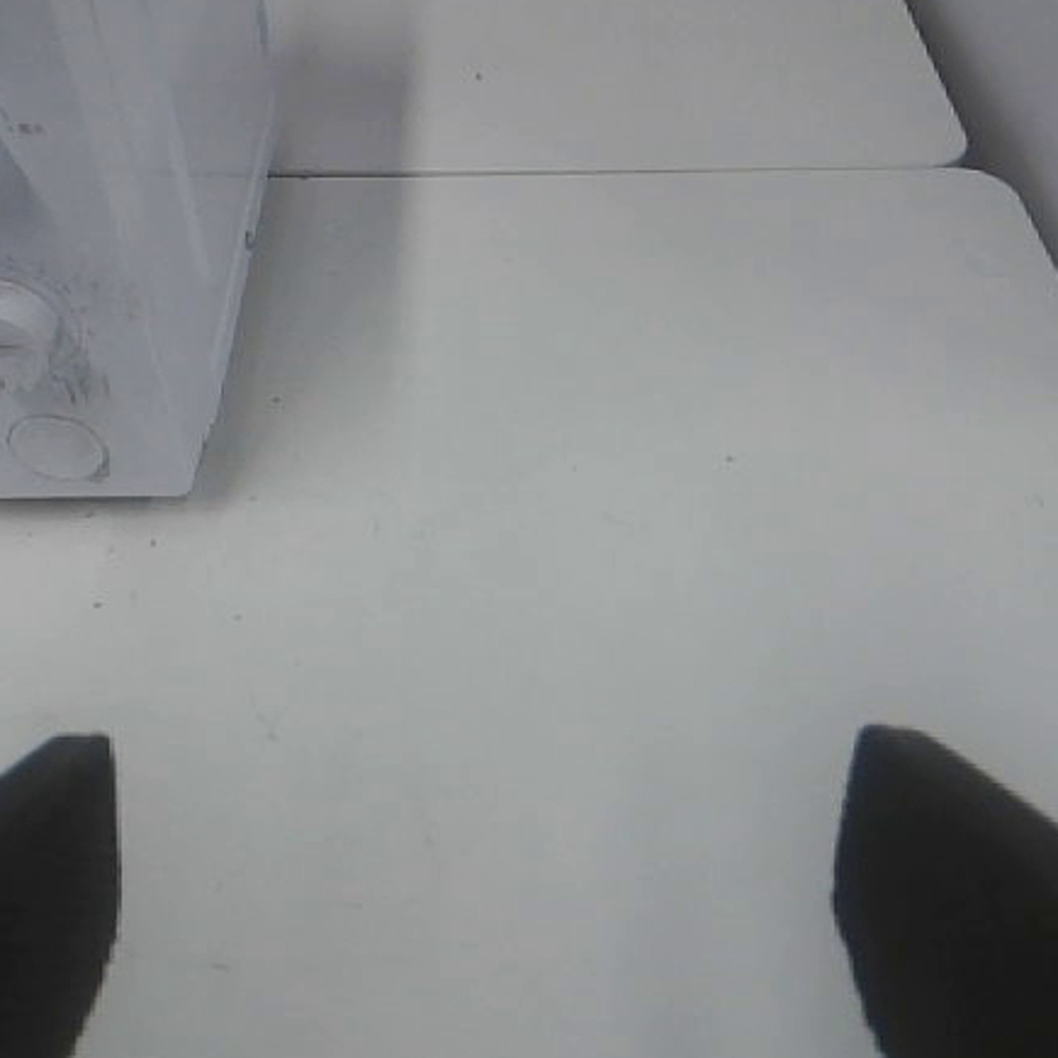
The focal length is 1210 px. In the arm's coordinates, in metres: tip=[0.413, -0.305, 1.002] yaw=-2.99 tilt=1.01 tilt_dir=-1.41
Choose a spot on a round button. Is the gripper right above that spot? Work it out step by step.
Round button: pixel (62, 443)
Going straight down, the gripper lands: below the picture
Offset right in the picture: about -0.152 m
Offset up in the picture: about 0.250 m
Picture right, in the arm's axes = (cos(yaw), sin(yaw)) = (cos(-2.99), sin(-2.99)) = (-0.989, -0.151)
Picture up, in the arm's axes = (-sin(yaw), cos(yaw)) = (0.151, -0.989)
Move = offset right * picture right + offset up * picture up = -0.152 * (-0.989, -0.151) + 0.250 * (0.151, -0.989) = (0.188, -0.224) m
New position = tip + move = (0.413, -0.305) + (0.188, -0.224) = (0.601, -0.529) m
Length of the move = sqrt(0.188^2 + (-0.224)^2) = 0.292 m
Lined up (within 0.02 m)? 0.292 >= 0.02, so no
